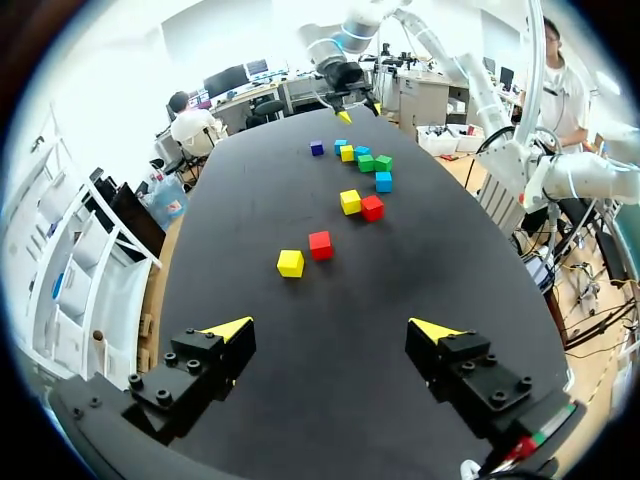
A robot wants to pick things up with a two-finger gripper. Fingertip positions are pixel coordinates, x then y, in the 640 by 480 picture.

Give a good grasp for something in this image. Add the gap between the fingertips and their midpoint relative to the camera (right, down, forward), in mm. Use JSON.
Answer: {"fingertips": [[305, 252], [337, 245]], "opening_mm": 52, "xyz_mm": [-13, 7, 334]}

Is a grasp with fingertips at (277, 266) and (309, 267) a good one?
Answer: Yes

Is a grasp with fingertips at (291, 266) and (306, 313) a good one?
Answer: No

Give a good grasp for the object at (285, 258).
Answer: [[285, 248], [301, 289]]

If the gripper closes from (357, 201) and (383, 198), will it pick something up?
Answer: No

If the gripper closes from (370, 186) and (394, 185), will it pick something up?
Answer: Yes

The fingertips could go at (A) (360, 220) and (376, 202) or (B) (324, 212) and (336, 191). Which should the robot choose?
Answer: A

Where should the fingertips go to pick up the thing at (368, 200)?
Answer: [[338, 204], [385, 214]]

